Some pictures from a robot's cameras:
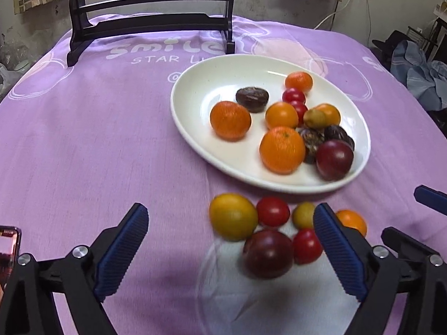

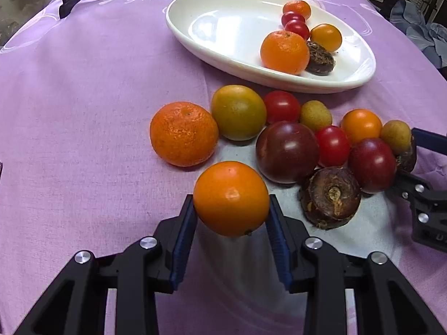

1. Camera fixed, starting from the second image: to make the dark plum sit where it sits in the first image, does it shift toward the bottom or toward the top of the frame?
toward the bottom
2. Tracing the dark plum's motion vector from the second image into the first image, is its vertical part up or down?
down
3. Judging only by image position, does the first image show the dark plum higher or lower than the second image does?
lower
